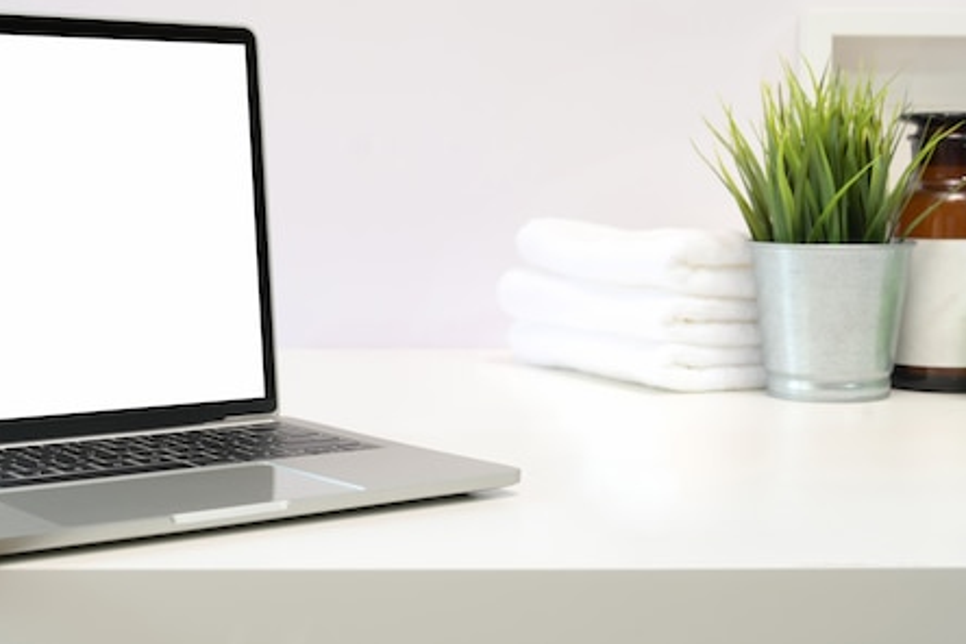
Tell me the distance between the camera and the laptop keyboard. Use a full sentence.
The z-distance from the camera to the laptop keyboard is 1.09 m.

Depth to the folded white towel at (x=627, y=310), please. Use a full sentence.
From the lens, the folded white towel at (x=627, y=310) is about 1.43 m away.

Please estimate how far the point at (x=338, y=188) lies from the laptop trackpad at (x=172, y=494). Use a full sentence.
The point at (x=338, y=188) and the laptop trackpad at (x=172, y=494) sit about 0.66 m from each other.

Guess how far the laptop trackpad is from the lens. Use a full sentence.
The depth of the laptop trackpad is 1.02 m.

